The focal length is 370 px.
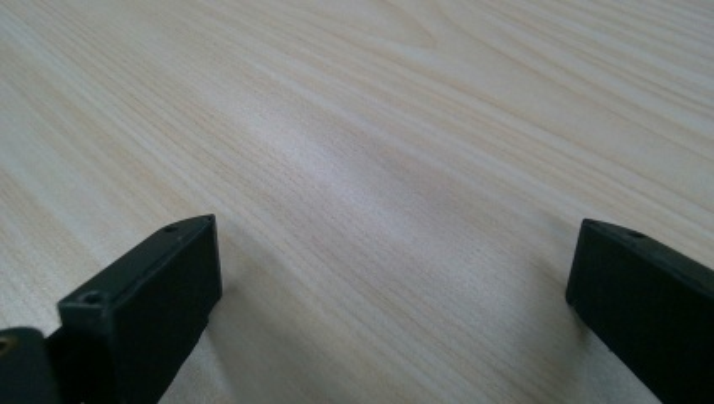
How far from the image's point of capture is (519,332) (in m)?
0.095

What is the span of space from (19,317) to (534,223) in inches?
5.72

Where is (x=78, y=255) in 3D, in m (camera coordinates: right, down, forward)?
(-0.080, 0.015, 0.105)

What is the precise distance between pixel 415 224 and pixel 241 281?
0.171 ft

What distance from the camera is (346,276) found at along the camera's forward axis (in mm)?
102

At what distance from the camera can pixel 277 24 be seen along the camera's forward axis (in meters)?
0.147

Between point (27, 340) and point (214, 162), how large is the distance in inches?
3.14

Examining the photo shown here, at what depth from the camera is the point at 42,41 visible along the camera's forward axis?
5.67 inches

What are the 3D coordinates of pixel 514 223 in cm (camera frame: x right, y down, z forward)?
(4.7, 0.6, 10.9)

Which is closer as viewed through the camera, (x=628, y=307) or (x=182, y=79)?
(x=628, y=307)

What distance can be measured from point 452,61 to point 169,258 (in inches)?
4.73

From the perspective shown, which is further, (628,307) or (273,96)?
(273,96)

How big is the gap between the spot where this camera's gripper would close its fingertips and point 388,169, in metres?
0.018

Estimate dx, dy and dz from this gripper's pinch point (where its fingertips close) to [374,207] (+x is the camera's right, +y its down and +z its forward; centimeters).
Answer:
(-0.3, -0.5, -0.1)

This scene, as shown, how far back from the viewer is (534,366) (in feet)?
0.301

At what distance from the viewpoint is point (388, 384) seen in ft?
0.295

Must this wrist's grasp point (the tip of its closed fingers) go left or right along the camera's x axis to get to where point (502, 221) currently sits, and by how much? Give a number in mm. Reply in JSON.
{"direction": "right", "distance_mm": 35}

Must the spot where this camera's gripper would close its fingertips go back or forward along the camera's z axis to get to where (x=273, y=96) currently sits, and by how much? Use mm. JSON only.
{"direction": "forward", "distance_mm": 18}

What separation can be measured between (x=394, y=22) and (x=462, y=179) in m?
0.075

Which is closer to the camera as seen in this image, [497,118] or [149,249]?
[149,249]

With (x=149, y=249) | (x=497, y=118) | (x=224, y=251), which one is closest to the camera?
(x=149, y=249)

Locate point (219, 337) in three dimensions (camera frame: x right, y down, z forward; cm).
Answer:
(-3.6, 3.6, 9.5)

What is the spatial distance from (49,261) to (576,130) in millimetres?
169

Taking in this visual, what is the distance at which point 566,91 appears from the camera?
5.17 inches

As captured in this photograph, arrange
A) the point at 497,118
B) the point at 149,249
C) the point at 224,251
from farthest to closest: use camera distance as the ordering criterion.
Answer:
1. the point at 497,118
2. the point at 224,251
3. the point at 149,249

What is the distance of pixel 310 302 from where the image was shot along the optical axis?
9.9cm

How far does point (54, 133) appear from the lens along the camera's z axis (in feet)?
0.406
